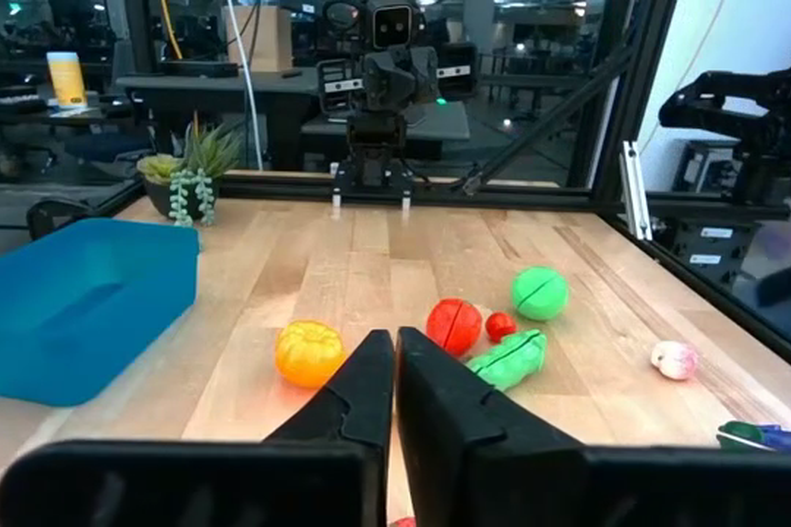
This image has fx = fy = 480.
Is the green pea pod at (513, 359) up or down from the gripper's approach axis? The gripper should go down.
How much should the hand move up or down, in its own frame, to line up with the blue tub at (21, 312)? You'd move 4.4 inches down.
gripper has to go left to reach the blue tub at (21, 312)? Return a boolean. True
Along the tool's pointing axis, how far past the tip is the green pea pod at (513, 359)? 7.9 inches ahead.
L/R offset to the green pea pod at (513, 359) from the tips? Probably 4.2 inches to the right.
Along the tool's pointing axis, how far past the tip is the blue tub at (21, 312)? 10.0 inches along the approach axis.
